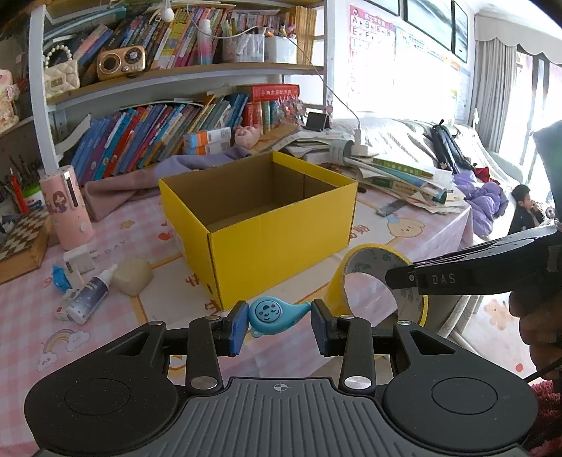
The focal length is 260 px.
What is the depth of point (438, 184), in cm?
58.5
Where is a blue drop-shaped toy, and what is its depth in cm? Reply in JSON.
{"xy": [274, 313], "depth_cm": 14.7}
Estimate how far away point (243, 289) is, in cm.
32.7
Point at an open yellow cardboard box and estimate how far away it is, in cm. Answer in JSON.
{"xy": [278, 243], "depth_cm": 32.5}
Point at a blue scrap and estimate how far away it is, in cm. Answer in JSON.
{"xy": [60, 278], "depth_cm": 31.8}
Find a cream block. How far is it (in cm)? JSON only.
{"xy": [134, 276], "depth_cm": 33.7}
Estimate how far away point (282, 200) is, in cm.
54.9
